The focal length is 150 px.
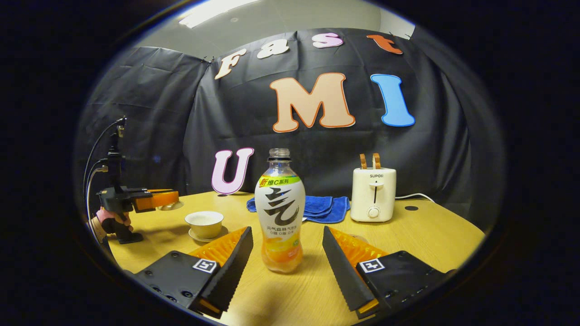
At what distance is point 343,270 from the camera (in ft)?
0.239

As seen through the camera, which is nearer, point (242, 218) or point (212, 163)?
point (242, 218)

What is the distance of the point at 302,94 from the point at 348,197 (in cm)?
68.1

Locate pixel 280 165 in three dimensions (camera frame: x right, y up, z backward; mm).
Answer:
(-14, 2, -202)

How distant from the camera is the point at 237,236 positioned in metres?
0.122

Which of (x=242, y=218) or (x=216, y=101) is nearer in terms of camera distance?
(x=242, y=218)

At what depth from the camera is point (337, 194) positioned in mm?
741

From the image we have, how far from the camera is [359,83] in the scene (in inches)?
24.50

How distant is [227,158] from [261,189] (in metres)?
0.873

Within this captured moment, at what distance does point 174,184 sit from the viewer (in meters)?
0.941

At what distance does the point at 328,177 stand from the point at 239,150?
600 millimetres

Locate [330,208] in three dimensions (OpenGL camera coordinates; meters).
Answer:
(0.163, -0.195, -0.551)

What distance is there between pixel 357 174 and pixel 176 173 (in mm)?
1306

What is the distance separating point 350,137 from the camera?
26.88 inches

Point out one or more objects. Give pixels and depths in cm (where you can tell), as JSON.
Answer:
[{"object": "wooden counter", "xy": [421, 235]}, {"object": "toaster", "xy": [373, 194], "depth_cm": 39.1}]

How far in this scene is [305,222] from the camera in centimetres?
46.5

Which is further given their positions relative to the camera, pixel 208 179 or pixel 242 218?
pixel 208 179

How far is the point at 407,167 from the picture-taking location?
579 mm
